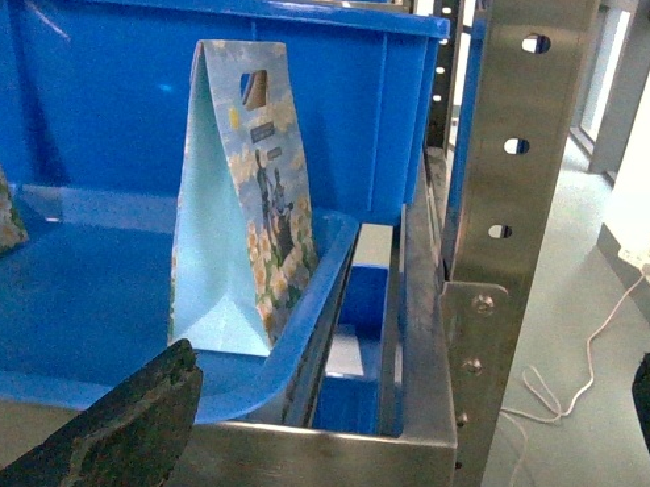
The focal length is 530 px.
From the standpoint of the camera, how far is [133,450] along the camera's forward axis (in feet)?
0.260

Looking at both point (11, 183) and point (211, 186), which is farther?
point (11, 183)

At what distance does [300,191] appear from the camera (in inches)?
13.78

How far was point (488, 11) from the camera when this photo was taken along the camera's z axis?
0.232m

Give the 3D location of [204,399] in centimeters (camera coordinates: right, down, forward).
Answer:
(-4.6, 6.1, 20.9)

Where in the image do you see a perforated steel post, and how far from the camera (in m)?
(519,111), 0.250 m

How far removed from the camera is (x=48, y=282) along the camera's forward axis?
1.191 feet

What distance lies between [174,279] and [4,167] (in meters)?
0.310

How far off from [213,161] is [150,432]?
186 mm

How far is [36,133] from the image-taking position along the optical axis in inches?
18.31

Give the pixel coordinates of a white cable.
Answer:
[574, 395]

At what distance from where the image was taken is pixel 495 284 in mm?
300

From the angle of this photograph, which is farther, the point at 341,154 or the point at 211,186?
the point at 341,154

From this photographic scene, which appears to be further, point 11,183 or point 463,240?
point 11,183

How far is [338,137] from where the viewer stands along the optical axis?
42.5 centimetres

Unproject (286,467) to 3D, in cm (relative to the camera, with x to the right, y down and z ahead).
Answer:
(-1.4, 8.5, 20.2)

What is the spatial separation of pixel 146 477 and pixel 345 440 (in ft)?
0.400

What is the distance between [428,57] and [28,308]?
32.7 centimetres

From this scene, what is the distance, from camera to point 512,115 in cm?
25.1
